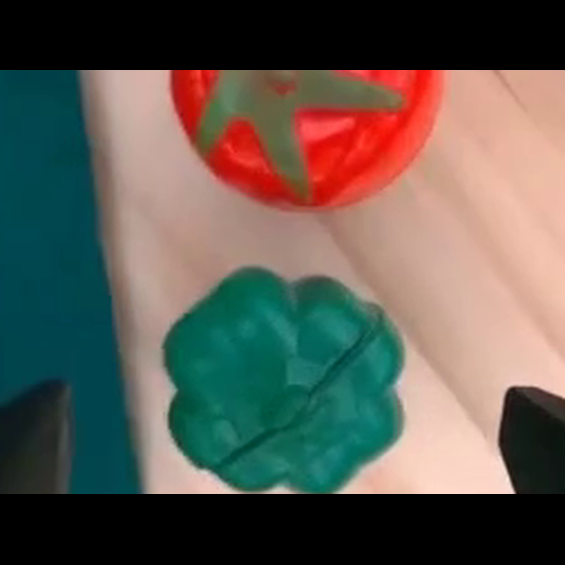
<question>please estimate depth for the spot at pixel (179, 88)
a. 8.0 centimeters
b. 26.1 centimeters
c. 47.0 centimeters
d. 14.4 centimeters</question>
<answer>d</answer>
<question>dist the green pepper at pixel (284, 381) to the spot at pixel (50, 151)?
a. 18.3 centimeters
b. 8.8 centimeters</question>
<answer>b</answer>
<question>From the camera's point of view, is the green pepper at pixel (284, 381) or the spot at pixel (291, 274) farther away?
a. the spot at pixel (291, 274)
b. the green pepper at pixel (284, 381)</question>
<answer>a</answer>
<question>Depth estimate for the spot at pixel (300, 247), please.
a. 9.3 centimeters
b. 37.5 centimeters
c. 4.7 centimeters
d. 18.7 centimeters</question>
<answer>d</answer>
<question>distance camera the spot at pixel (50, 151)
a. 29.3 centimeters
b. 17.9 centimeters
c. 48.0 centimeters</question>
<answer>b</answer>
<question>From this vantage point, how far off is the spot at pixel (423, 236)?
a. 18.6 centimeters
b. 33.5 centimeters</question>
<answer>a</answer>
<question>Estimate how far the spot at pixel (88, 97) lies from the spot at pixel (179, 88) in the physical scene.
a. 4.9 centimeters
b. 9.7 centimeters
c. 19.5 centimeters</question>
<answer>a</answer>
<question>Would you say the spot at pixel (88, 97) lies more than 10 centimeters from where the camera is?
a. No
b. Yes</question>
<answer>b</answer>
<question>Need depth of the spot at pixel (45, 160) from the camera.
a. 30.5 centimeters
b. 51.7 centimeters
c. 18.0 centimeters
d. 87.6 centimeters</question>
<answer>c</answer>
